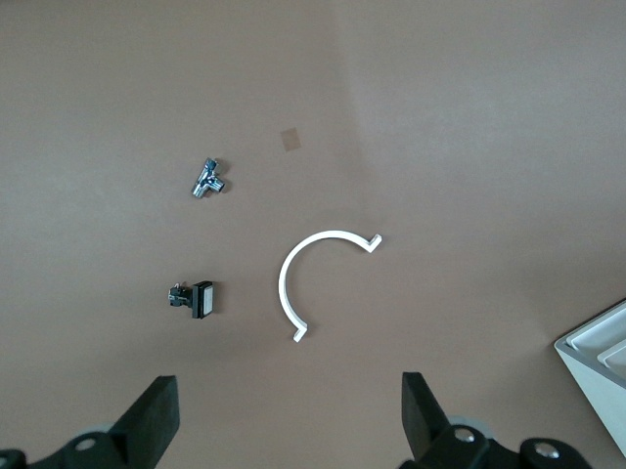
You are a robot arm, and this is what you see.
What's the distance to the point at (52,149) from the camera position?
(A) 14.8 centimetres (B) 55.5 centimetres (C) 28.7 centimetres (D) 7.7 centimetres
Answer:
B
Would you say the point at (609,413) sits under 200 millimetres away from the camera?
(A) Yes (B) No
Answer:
B
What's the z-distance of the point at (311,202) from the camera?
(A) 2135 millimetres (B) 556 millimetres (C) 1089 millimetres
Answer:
B
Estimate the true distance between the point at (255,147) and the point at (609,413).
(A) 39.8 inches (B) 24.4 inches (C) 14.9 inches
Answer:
B
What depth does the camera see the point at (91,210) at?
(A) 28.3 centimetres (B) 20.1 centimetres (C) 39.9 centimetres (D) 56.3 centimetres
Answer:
D
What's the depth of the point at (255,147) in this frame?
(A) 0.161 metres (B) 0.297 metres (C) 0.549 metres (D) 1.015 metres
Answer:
C
